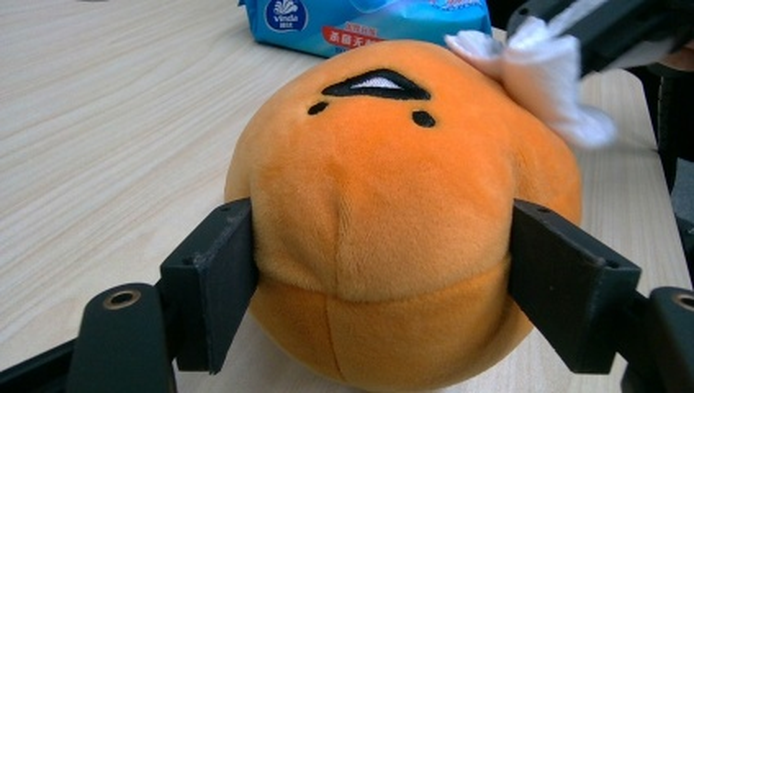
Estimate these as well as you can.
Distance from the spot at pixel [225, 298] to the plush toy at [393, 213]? Roughly 3.8 centimeters.
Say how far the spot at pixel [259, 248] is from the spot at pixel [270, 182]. Roughly 1.6 centimeters.
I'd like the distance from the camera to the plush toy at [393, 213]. Roughly 7.2 centimeters.
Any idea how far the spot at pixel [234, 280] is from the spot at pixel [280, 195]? Roughly 2.1 centimeters.
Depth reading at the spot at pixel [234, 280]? Roughly 7.6 centimeters.
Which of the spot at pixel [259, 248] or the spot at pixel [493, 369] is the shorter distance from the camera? The spot at pixel [259, 248].
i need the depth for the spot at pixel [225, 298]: Roughly 7.2 centimeters.
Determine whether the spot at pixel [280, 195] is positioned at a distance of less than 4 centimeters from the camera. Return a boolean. False
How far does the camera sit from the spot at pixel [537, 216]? Roughly 7.9 centimeters.
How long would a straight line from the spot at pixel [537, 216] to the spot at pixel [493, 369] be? Roughly 9.8 centimeters.
